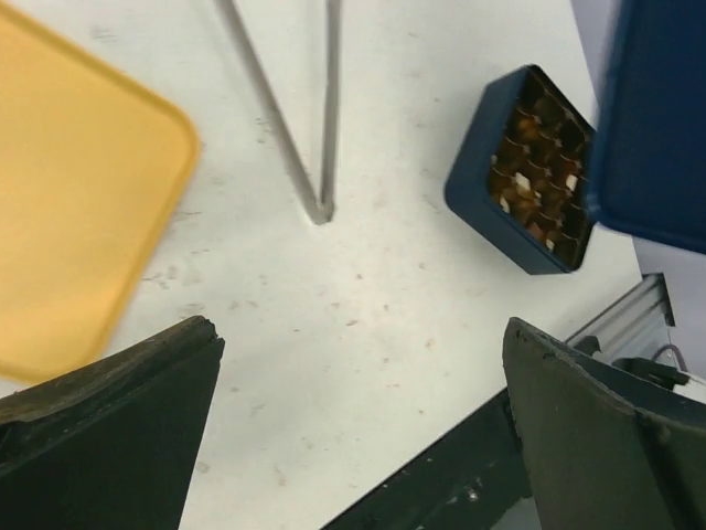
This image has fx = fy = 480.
Question: Hey, which is nearer the camera, point [607, 86] or point [269, 27]?
Answer: point [607, 86]

Question: Straight-line distance, point [64, 85] to point [646, 45]?
Answer: 387 millimetres

Question: Is point [471, 156] more remote from the camera than point [64, 85]? (Y/N)
Answer: Y

Question: what is distance of point [18, 60] to the camera
Answer: 331 millimetres

Question: Of the two, point [646, 45] and point [420, 223], which is closest to the camera?
Answer: point [646, 45]

Question: If you stretched a string from point [420, 223] straight to point [607, 86], how long would it be?
Answer: 234 millimetres

